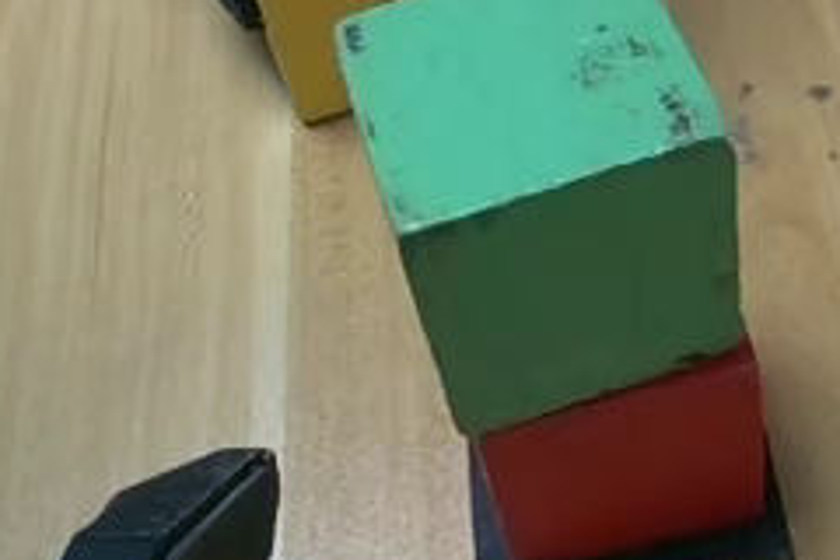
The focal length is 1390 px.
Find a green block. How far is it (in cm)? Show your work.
Position in the image: (554, 166)
Edge pixels: (396, 231), (723, 127)
Span in pixels = √((723 − 396)² + (231 − 127)²) = 343 px
Physical span ≈ 3.9 cm
Distance = focal length × physical span / span in pixels = 1390 × 3.9 / 343 = 15.8 cm
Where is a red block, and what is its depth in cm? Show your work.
Position in the image: (649, 463)
Edge pixels: (498, 520), (762, 425)
Span in pixels = √((762 − 498)² + (520 − 425)²) = 281 px
Physical span ≈ 4.0 cm
Distance = focal length × physical span / span in pixels = 1390 × 4.0 / 281 = 19.8 cm
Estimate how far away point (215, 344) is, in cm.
24.9
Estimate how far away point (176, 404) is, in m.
0.24
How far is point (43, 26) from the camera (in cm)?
30.9
